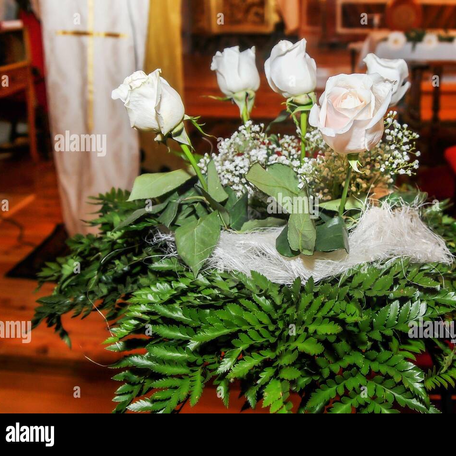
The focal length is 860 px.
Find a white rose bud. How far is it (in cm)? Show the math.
Position in the image: (352, 112)
Edges: (329, 146), (377, 74)
Size in the image = sqrt((377 - 329)^2 + (146 - 74)^2) = 87 px
Real size: about 8.6 cm
Distance = focal length * real size / size in the image = 860 * 8.6 / 87 = 85.0 cm
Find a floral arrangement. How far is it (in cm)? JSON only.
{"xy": [298, 263], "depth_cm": 94.0}
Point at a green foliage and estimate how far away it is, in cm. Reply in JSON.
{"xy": [305, 324], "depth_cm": 87.3}
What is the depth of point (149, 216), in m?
0.988
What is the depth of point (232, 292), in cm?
91.7
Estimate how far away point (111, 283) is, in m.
1.003
